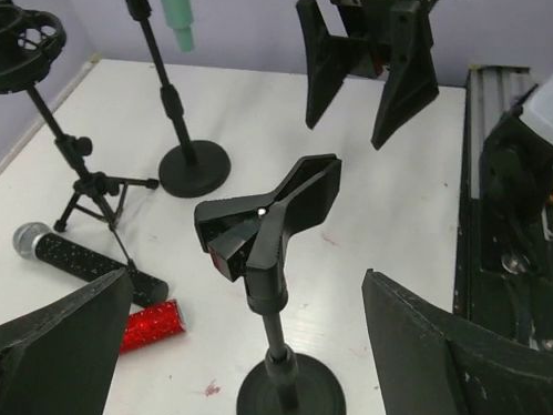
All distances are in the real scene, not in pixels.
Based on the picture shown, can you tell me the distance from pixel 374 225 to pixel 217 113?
340 mm

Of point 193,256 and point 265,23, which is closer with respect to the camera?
point 193,256

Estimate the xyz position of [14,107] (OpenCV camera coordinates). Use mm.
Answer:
(-457, -175, 748)

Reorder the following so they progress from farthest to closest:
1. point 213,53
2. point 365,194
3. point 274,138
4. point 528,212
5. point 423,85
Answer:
1. point 213,53
2. point 274,138
3. point 365,194
4. point 528,212
5. point 423,85

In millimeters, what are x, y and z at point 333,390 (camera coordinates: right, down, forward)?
(57, 183, 427)

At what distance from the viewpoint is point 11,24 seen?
29.7 centimetres

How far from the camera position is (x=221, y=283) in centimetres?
53.1

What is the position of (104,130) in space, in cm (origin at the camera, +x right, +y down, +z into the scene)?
(-29.6, -13.2, 74.5)

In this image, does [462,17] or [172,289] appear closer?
[172,289]

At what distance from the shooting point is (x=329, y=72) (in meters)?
0.46

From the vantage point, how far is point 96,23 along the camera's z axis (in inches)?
34.26

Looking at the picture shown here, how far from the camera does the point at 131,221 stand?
609mm

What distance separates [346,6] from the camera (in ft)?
1.36

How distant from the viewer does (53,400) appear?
9.4 centimetres

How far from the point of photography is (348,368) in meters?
0.45

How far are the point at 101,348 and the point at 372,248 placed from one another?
45.7cm

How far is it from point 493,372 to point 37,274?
0.61 meters

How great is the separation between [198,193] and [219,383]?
274 mm

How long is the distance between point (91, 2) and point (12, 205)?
17.13 inches

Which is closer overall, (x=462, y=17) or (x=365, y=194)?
(x=365, y=194)

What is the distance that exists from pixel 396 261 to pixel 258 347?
0.20 meters

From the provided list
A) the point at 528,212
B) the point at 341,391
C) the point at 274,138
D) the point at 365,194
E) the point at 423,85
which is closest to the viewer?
the point at 423,85

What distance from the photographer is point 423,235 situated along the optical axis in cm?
55.1
